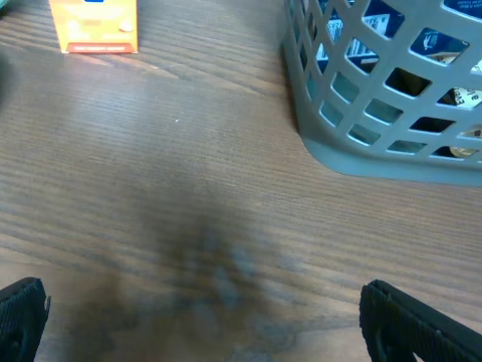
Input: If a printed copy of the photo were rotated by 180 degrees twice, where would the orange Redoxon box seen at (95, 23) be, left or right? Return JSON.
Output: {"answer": "left"}
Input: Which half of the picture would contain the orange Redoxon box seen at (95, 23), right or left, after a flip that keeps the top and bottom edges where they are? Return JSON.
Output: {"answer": "right"}
